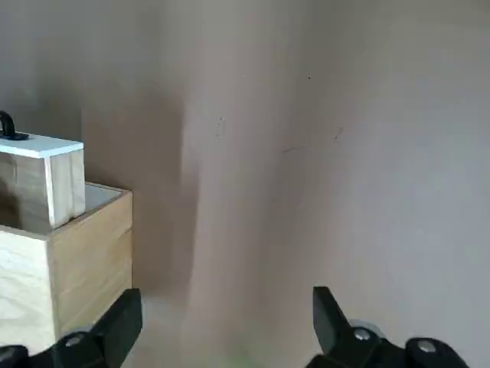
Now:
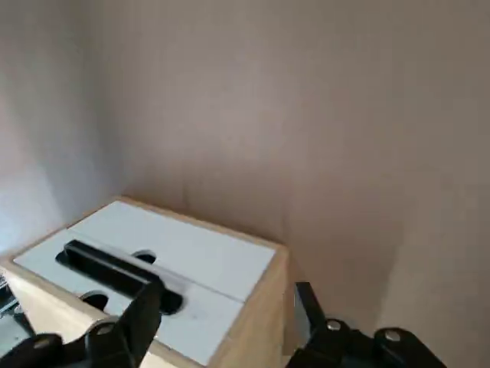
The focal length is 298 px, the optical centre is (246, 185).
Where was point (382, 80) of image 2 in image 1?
[180, 71]
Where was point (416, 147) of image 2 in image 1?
[201, 112]
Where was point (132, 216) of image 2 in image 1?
out of view
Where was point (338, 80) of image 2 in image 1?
[158, 69]
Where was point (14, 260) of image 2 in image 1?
out of view
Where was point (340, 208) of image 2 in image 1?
[164, 156]
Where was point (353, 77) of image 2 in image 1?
[165, 68]
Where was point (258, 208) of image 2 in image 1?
[111, 161]
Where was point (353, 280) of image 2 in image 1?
[177, 212]
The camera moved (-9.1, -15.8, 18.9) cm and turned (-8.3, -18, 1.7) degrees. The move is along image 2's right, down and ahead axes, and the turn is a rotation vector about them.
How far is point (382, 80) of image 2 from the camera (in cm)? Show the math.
In image 1: (180, 71)
Lens distortion: small
With the camera's turn undone = (180, 71) rotated by (8.3, 18, -1.7) degrees = (269, 22)
Disparity in x = 269 - 382 = -113 px
Pixels from centre = 269 - 246 = 23 px
Depth = (focal length * move right - pixels from centre * move ahead) / disparity = (298 * (-9.1) - 23 * 18.9) / (-113) = (-2711.8 - 434.7) / (-113) = -3146.5 / (-113) = 27.8 cm
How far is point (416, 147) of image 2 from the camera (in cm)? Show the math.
In image 1: (201, 112)
Lens distortion: small
With the camera's turn undone = (201, 112) rotated by (8.3, 18, -1.7) degrees = (293, 64)
Disparity in x = 293 - 416 = -123 px
Pixels from centre = 293 - 246 = 47 px
Depth = (focal length * move right - pixels from centre * move ahead) / disparity = (298 * (-9.1) - 47 * 18.9) / (-123) = (-2711.8 - 888.3) / (-123) = -3600.1 / (-123) = 29.3 cm
